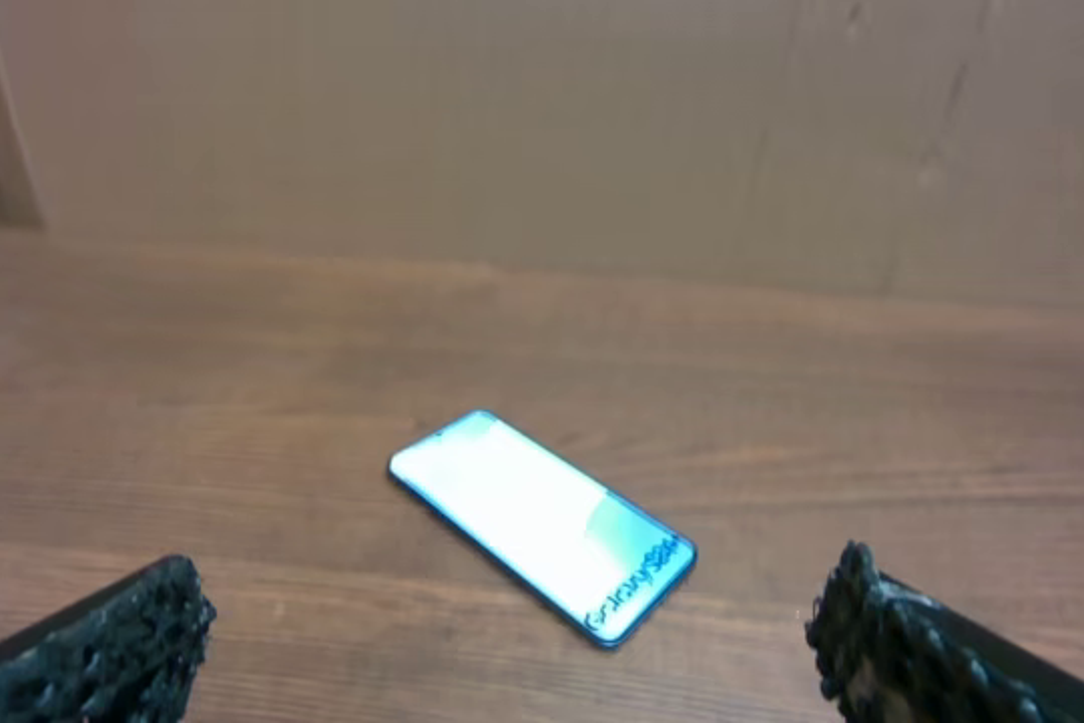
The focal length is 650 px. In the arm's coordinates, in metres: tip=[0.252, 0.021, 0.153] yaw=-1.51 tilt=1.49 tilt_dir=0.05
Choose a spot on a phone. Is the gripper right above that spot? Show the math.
Phone: at (543, 527)
Going straight down, the gripper lands: below the image
Offset right in the image ≈ 0.021 m
Offset up in the image ≈ 0.172 m
Image right, in the arm's axes = (cos(yaw), sin(yaw)) = (cos(-1.51), sin(-1.51)) = (0.061, -0.998)
Image up, in the arm's axes = (-sin(yaw), cos(yaw)) = (0.998, 0.061)
Move = offset right · image right + offset up · image up = 0.021 · (0.061, -0.998) + 0.172 · (0.998, 0.061) = (0.173, -0.010) m
Target = tip + move = (0.252, 0.021) + (0.173, -0.010) = (0.425, 0.011) m
Distance to move = √(0.173² + (-0.010)²) = 0.173 m
Lined up (within 0.02 m)? 0.173 ≥ 0.02, so no
